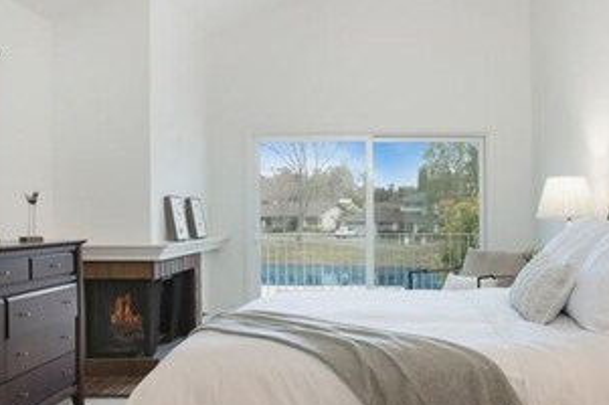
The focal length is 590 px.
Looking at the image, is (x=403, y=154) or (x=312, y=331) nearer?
(x=312, y=331)

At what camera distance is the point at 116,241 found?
13.9ft

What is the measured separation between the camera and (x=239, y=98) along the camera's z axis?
550cm

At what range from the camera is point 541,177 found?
493 centimetres

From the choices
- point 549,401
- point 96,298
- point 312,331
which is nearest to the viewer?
point 549,401

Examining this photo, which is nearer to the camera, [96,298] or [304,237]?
[96,298]

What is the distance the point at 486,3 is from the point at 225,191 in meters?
2.93

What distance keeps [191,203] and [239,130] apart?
3.11 ft

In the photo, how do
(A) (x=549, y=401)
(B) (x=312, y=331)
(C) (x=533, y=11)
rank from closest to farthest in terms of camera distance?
(A) (x=549, y=401) < (B) (x=312, y=331) < (C) (x=533, y=11)

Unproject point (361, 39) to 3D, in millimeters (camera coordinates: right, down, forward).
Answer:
(534, -1481, 5367)

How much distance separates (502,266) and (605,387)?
287 cm

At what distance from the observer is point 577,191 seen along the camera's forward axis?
3630 mm

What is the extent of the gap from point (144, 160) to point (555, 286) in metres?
2.99

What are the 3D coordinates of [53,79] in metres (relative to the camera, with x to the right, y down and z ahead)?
(-1.70, -0.84, 4.30)

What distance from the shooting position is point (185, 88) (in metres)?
4.90

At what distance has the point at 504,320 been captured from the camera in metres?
2.13

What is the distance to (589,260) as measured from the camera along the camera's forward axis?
2.16 m

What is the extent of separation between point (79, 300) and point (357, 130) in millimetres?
2831

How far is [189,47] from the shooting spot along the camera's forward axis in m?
4.96

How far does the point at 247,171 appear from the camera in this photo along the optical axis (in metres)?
5.52

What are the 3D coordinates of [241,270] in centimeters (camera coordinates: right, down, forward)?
(-55, 62, 555)

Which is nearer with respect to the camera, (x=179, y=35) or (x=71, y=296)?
(x=71, y=296)

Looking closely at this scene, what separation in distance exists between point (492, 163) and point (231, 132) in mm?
2389
